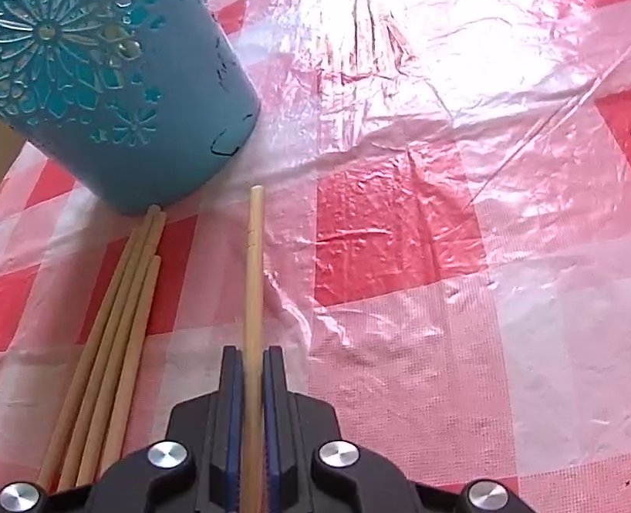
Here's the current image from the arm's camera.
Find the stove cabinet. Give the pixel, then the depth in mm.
The camera can't see the stove cabinet from here.
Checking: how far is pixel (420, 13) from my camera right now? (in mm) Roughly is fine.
215 mm
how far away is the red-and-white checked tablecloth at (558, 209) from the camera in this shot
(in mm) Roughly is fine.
128 mm
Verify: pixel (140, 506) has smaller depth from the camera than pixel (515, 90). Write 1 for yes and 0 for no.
1
